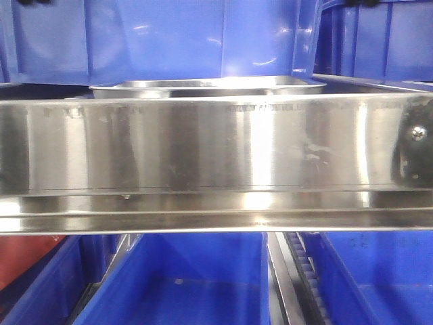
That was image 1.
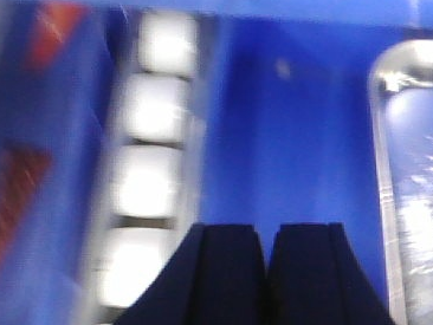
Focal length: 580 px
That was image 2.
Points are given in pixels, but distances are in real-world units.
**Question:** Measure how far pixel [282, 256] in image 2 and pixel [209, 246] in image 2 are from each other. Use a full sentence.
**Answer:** The distance of pixel [282, 256] in image 2 from pixel [209, 246] in image 2 is about 0.5 inches.

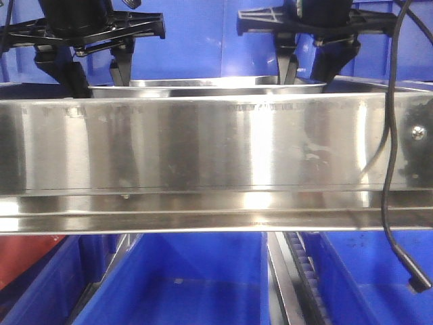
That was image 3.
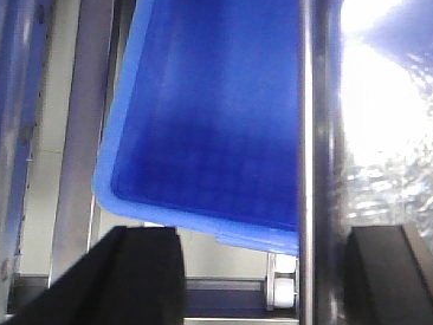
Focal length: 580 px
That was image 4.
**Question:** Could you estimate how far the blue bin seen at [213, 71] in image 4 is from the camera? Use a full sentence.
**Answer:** The distance between the lens and the blue bin seen at [213, 71] in image 4 is 27.2 inches.

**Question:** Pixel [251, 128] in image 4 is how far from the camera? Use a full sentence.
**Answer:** Pixel [251, 128] in image 4 lies at roughly 26.7 inches from the camera.

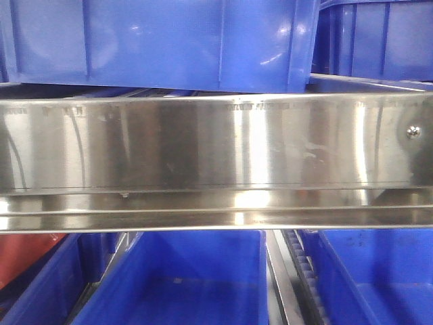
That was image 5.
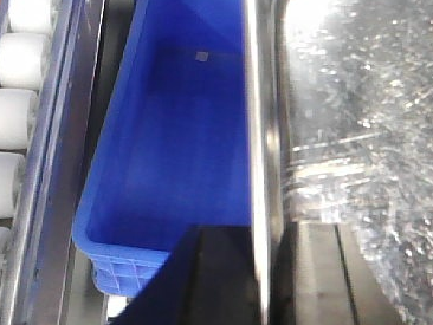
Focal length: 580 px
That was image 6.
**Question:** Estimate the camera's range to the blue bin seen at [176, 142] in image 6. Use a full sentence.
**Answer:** The range from the camera to the blue bin seen at [176, 142] in image 6 is 33.3 inches.

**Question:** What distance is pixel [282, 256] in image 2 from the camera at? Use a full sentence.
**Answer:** The distance from the camera to pixel [282, 256] in image 2 is 4.0 inches.

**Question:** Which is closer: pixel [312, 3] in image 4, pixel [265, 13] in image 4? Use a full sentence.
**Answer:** Of pixel [312, 3] in image 4 and pixel [265, 13] in image 4, the camera is closer to pixel [312, 3] in image 4.

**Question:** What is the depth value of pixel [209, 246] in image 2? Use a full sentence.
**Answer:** Along the camera's viewing axis, pixel [209, 246] in image 2 is 4.2 inches out.

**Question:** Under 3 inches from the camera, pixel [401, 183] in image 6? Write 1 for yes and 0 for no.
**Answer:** 0

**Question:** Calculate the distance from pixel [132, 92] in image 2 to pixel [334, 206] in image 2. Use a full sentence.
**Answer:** A string stretched from pixel [132, 92] in image 2 to pixel [334, 206] in image 2 would measure 17.8 inches.

